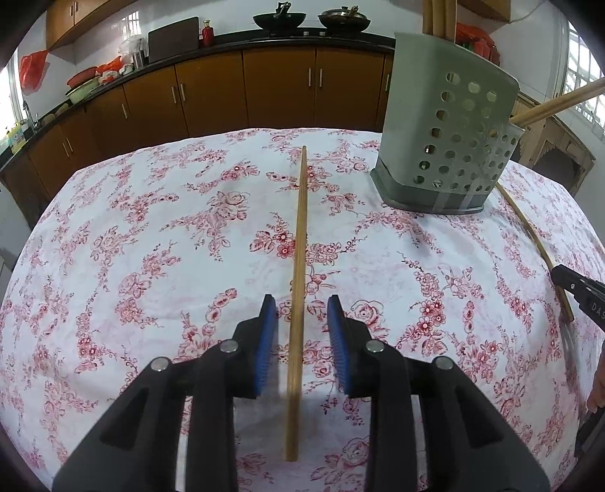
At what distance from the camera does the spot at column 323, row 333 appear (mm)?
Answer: 121 mm.
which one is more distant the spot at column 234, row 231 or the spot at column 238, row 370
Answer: The spot at column 234, row 231.
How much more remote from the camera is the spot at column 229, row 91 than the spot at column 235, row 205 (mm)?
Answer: 832 mm.
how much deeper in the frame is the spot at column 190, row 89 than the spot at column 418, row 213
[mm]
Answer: 771 mm.
